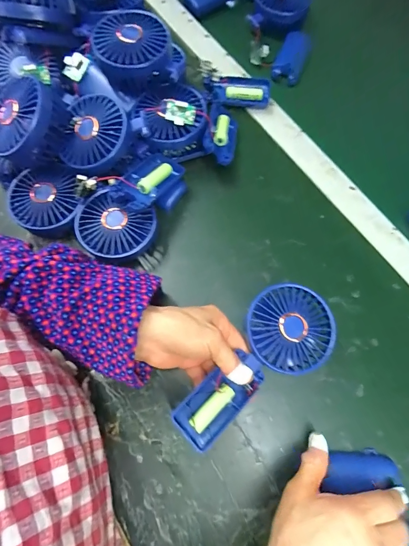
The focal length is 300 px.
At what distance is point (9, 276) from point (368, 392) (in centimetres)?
37.0

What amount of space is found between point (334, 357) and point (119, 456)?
0.810ft

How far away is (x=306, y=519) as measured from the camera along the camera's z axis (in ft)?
0.771

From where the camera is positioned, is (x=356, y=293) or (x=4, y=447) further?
(x=356, y=293)

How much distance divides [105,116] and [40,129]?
6.9 cm

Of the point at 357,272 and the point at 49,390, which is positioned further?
the point at 357,272

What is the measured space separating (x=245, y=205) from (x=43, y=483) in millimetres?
332

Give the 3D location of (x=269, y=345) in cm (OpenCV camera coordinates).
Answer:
(6.2, 7.0, 28.9)

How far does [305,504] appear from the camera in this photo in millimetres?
243

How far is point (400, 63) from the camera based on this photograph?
1.460 feet

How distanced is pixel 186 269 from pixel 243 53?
1.169ft

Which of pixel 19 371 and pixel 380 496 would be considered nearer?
pixel 19 371

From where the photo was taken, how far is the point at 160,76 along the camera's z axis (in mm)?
349

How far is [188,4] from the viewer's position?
491mm

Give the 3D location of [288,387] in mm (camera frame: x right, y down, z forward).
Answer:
(89, 120, 316)

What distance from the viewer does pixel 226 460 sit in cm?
30.1

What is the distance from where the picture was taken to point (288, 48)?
18.26 inches

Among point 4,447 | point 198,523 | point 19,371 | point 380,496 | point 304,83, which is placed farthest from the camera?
point 304,83

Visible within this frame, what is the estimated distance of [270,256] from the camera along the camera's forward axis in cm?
36.4

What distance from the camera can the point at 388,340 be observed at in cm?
33.4

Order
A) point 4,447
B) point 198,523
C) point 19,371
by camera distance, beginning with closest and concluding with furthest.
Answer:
1. point 4,447
2. point 19,371
3. point 198,523

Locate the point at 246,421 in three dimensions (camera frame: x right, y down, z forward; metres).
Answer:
(0.043, 0.152, 0.308)

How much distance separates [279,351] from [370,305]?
13.7 cm
